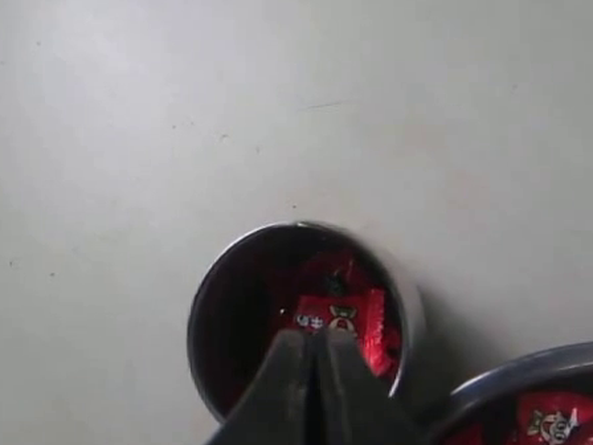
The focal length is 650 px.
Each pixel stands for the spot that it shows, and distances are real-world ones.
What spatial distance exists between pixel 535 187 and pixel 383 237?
0.063 m

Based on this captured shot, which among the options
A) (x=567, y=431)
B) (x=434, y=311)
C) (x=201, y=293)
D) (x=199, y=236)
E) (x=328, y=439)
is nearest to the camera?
(x=328, y=439)

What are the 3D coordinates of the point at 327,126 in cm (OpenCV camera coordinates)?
(1.3, -4.1, 27.5)

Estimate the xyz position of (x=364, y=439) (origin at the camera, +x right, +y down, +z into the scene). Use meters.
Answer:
(0.008, 0.026, 0.080)

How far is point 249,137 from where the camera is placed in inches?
11.12

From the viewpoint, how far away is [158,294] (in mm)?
281

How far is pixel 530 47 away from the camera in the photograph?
262 mm

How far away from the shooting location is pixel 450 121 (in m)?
0.264

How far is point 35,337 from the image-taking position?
0.951 ft

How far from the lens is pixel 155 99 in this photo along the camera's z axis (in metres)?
0.295

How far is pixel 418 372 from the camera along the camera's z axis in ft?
0.829

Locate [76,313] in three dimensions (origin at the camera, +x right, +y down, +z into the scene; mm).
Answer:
(-95, 39, 287)

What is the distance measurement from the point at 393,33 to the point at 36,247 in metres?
0.183

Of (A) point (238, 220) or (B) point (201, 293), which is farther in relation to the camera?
(A) point (238, 220)

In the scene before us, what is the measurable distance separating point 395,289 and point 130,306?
0.140 meters

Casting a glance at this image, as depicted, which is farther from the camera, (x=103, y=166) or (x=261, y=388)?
(x=103, y=166)

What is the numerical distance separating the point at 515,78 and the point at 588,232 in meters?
0.068

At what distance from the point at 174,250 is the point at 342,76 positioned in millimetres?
104

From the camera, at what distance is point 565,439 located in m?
0.220

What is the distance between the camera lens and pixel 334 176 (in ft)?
0.891

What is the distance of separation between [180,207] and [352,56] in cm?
9.9

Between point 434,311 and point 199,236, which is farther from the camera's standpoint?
point 199,236

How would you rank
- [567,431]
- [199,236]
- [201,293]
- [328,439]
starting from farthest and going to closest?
[199,236]
[567,431]
[201,293]
[328,439]
